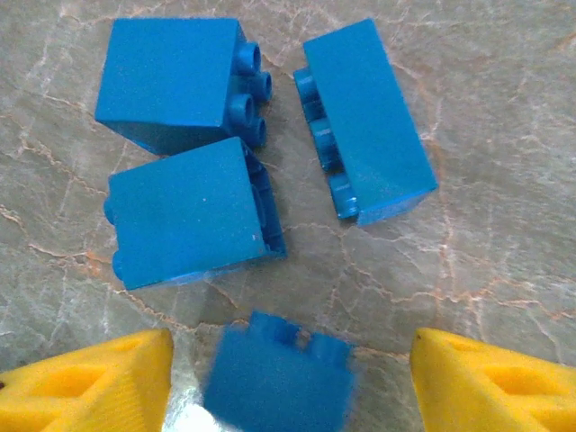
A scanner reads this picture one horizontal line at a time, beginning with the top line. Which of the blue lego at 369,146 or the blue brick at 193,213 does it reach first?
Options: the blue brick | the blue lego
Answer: the blue lego
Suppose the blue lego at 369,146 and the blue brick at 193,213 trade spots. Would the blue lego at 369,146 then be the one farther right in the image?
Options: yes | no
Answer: no
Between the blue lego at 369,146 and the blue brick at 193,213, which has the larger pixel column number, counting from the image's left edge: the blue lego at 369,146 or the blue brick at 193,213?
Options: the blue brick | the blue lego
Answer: the blue lego
